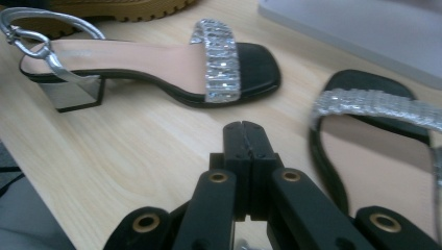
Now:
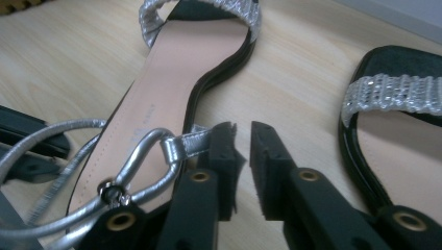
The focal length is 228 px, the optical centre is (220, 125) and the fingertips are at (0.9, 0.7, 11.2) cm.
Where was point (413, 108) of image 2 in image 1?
[358, 112]
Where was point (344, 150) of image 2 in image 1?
[312, 149]
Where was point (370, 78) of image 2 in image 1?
[330, 92]
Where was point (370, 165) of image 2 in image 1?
[333, 161]
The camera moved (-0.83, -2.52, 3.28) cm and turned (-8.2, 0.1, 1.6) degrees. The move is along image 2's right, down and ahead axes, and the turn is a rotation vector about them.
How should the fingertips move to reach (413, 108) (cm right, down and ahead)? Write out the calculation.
In image 1: (358, 112)
Lens distortion: small
Corrected for the turn = (358, 112) rotated by (8.2, -0.1, -1.6) degrees = (359, 75)
Shift in x = 359 - 413 = -54 px
Pixels from centre = 359 - 220 = 139 px
Depth = (focal length * move right - pixels from centre * move ahead) / shift = (228 * (-0.83) - 139 * 3.28) / (-54) = (-189.24 - 455.92) / (-54) = -645.16 / (-54) = 11.9 cm
Right of the camera = (x - centre x) * depth / focal length = (413 - 220) * 11.9 / 228 = 10.1 cm
Down from the camera = (y - centre y) * depth / focal length = (108 - 125) * 11.9 / 228 = -0.9 cm
Offset = (right, down, depth) - fingertips = (10.1, -0.9, 11.9) - (0.9, 0.7, 11.2) = (9.2, -1.6, 0.7) cm
Between the fingers? no
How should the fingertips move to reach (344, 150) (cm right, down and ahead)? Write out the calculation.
In image 1: (312, 149)
Lens distortion: small
Corrected for the turn = (312, 149) rotated by (8.2, -0.1, -1.6) degrees = (311, 114)
Shift in y = 114 - 150 = -36 px
Pixels from centre = 114 - 125 = -11 px
Depth = (focal length * move down - pixels from centre * move ahead) / shift = (228 * (-2.52) - (-11) * 3.28) / (-36) = (-574.56 - (-36.08)) / (-36) = -538.48 / (-36) = 15.0 cm
Right of the camera = (x - centre x) * depth / focal length = (344 - 220) * 15.0 / 228 = 8.2 cm
Down from the camera = (y - centre y) * depth / focal length = (150 - 125) * 15.0 / 228 = 1.6 cm
Offset = (right, down, depth) - fingertips = (8.2, 1.6, 15.0) - (0.9, 0.7, 11.2) = (7.3, 0.9, 3.8) cm
Between the fingers? no
